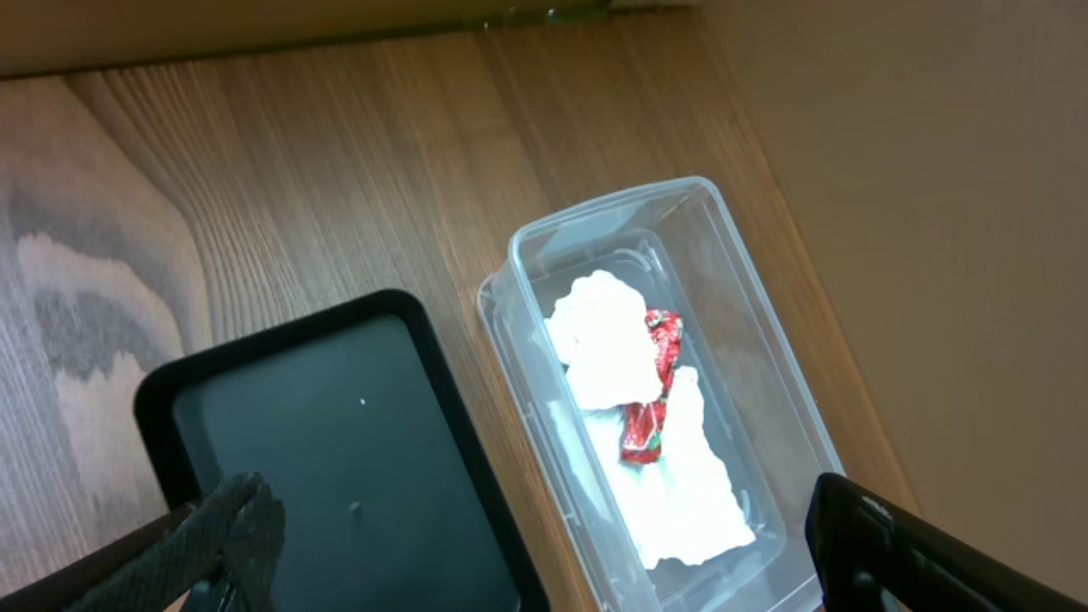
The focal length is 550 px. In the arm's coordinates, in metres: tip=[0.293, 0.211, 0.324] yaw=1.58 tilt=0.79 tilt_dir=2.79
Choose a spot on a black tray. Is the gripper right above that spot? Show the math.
Black tray: at (315, 405)
Going straight down, the gripper lands at: (387, 467)
Error right in the image ≈ -0.054 m
Error up in the image ≈ 0.042 m
Image right, in the arm's axes = (cos(yaw), sin(yaw)) = (cos(1.58), sin(1.58)) = (-0.009, 1.000)
Image up, in the arm's axes = (-sin(yaw), cos(yaw)) = (-1.000, -0.009)
Move = error right · image right + error up · image up = -0.054 · (-0.009, 1.000) + 0.042 · (-1.000, -0.009) = (-0.042, -0.054) m
New position = tip + move = (0.293, 0.211) + (-0.042, -0.054) = (0.251, 0.157) m
Distance to move = √((-0.042)² + (-0.054)²) = 0.068 m
Lined up (within 0.02 m)? 0.068 ≥ 0.02, so no
